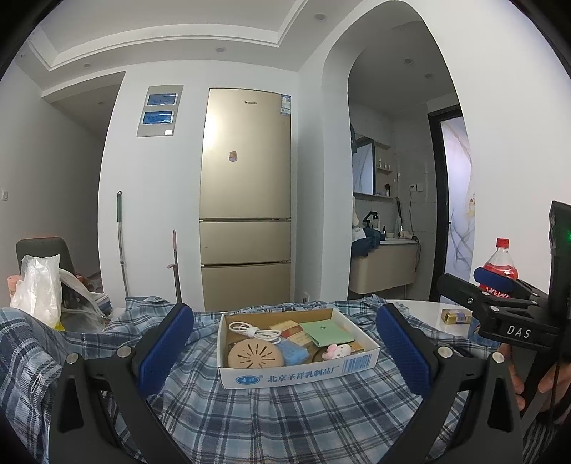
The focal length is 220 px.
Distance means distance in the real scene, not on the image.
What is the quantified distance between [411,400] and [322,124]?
1603 mm

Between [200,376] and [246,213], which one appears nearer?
[200,376]

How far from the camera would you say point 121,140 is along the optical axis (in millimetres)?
1271

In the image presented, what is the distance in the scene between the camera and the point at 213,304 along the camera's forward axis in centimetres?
117.1

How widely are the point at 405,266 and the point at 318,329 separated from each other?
1682 mm

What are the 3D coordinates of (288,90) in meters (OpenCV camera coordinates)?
(0.025, -1.419, 1.714)

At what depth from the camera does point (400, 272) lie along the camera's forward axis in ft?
5.654

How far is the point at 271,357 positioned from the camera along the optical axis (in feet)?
0.957

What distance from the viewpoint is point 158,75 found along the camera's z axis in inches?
50.47

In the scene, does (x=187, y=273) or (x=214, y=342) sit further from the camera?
(x=187, y=273)

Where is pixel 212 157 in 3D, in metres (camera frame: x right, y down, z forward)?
(-0.400, -0.455, 1.097)

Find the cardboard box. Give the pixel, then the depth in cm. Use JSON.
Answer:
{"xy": [298, 371], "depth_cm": 25.7}

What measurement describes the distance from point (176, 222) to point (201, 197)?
1.828 feet

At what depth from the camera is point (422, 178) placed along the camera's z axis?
6.182 ft

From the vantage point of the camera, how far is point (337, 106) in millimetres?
1402

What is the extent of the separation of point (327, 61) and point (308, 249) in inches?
59.45

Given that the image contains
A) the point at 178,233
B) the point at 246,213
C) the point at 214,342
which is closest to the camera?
the point at 214,342

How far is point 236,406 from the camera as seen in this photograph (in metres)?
0.213
